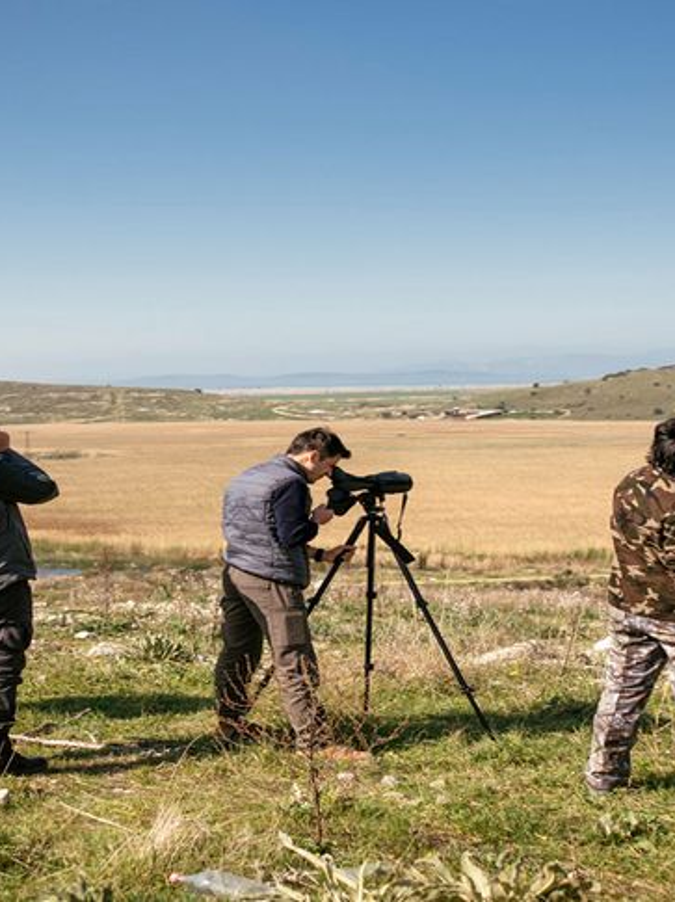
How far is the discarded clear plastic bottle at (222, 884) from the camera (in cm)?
356.8
